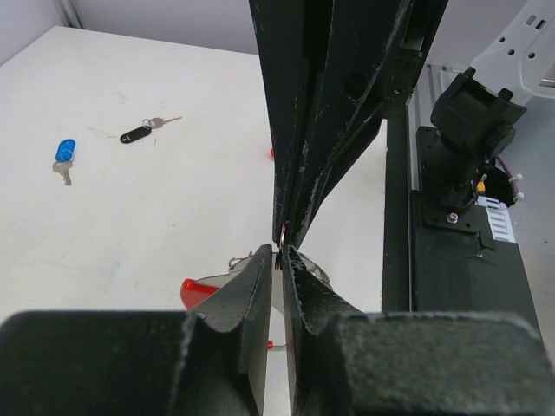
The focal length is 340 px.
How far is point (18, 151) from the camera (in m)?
0.487
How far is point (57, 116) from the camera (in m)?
0.535
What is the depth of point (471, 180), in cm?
45.7
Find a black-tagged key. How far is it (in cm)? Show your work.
Position in the image: (143, 130)
Edge pixels: (120, 141), (150, 128)
Span in the image = sqrt((150 - 120)^2 + (141 - 128)^2) = 33 px
True span: about 4.7 cm
Depth = focal length * true span / span in the image = 340 * 4.7 / 33 = 48.4 cm
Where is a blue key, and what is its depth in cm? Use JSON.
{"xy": [64, 155], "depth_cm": 47.9}
